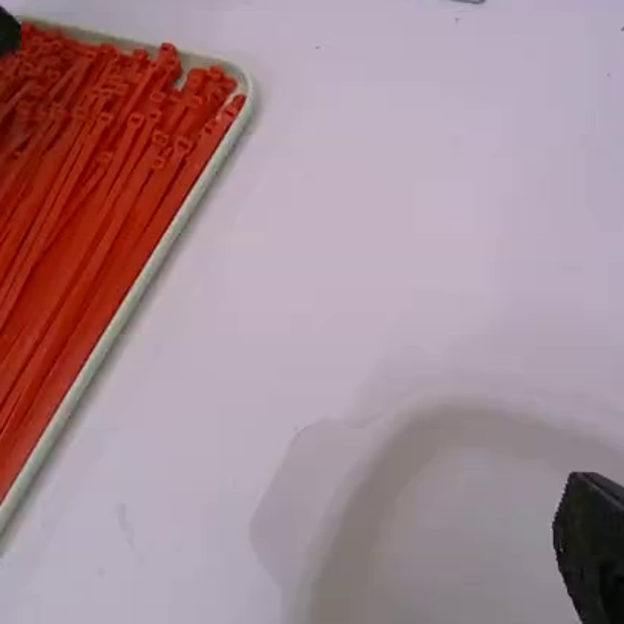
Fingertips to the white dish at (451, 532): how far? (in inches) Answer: About 6.9 inches from the white dish at (451, 532).
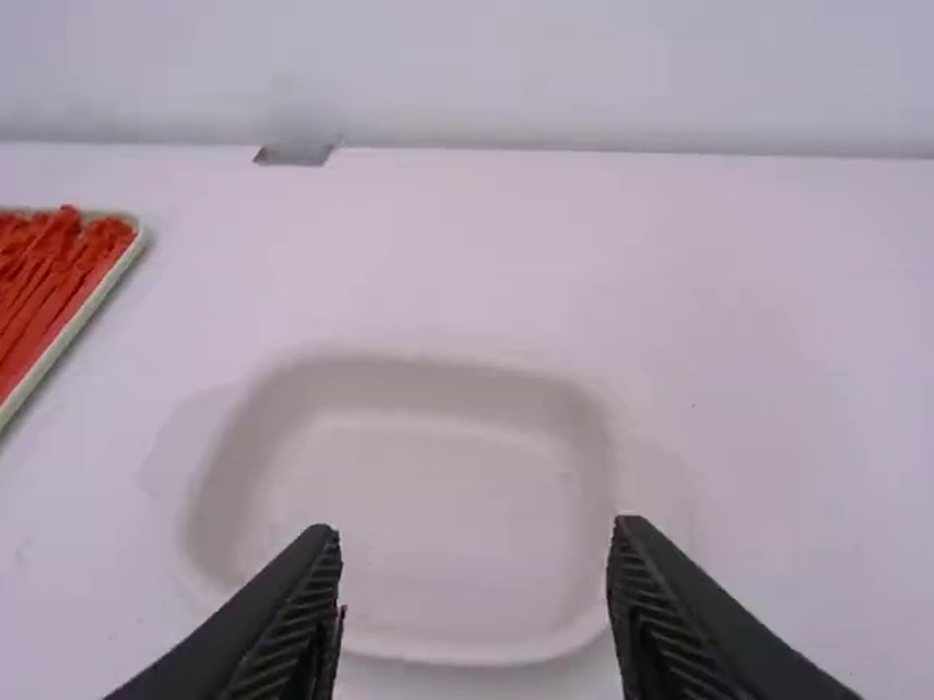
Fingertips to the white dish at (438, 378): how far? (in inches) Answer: About 9.1 inches from the white dish at (438, 378).
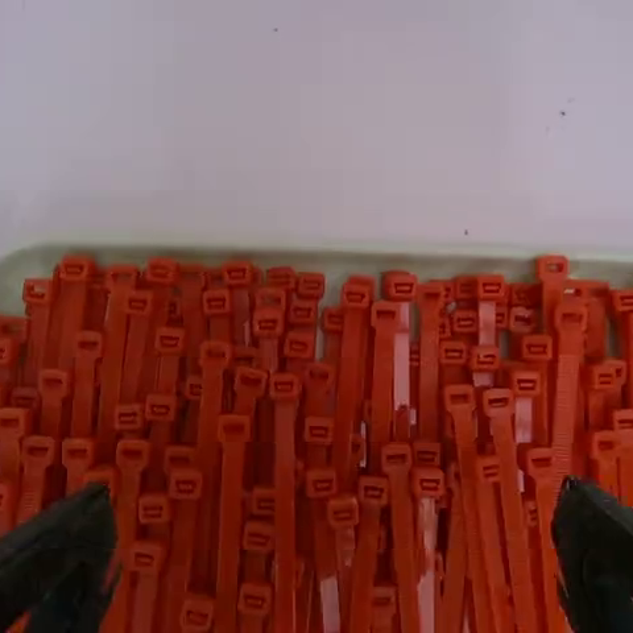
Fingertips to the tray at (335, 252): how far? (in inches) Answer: About 3.7 inches from the tray at (335, 252).
